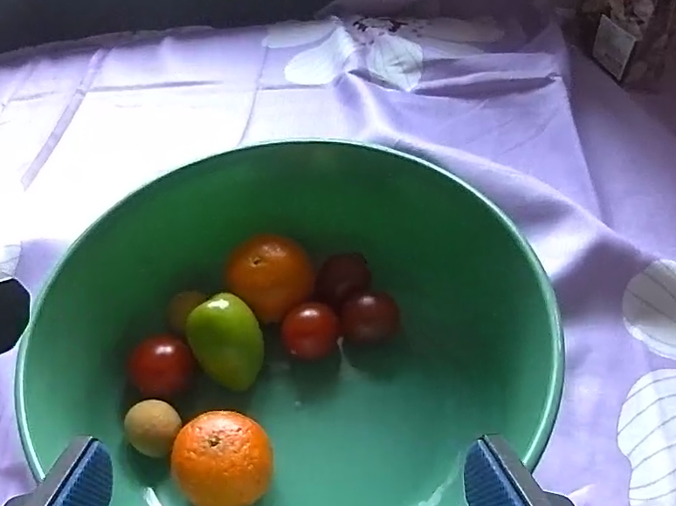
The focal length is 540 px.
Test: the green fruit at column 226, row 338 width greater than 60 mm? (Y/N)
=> N.
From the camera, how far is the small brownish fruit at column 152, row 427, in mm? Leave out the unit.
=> 224
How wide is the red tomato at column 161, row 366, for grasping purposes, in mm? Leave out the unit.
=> 31
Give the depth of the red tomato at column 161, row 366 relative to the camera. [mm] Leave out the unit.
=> 240
